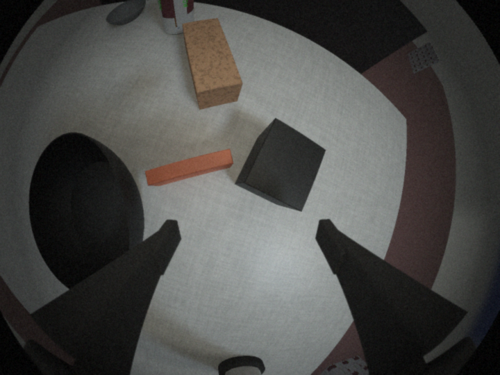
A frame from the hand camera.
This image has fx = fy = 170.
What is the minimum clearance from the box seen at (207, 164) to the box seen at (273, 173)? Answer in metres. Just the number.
0.013
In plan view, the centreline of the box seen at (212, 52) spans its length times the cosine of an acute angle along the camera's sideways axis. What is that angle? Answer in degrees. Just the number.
73
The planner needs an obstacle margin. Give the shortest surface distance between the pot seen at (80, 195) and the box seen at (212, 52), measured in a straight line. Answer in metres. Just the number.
0.102
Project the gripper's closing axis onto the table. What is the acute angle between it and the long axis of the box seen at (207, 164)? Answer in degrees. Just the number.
14
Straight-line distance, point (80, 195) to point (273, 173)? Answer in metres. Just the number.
0.259
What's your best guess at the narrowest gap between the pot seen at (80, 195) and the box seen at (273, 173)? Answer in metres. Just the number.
0.099
